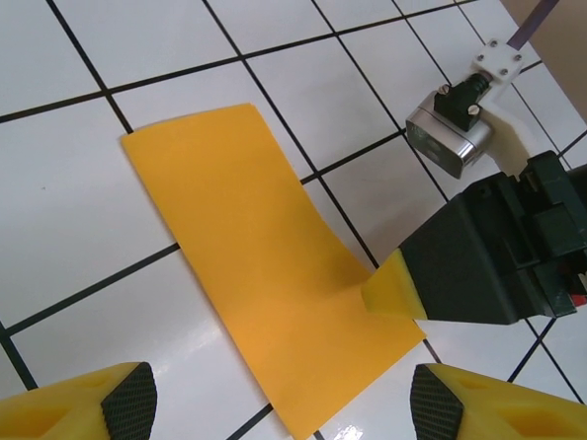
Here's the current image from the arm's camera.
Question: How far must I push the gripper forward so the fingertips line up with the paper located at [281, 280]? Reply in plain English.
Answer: Looks like 129 millimeters.

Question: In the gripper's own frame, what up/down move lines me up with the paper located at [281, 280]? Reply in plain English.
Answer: The gripper should go 54 millimeters down.

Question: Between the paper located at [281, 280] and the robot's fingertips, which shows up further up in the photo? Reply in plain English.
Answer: The paper located at [281, 280] is further up in the photo.

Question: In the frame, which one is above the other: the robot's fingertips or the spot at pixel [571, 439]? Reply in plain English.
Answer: In the frame, the robot's fingertips are above the spot at pixel [571, 439].

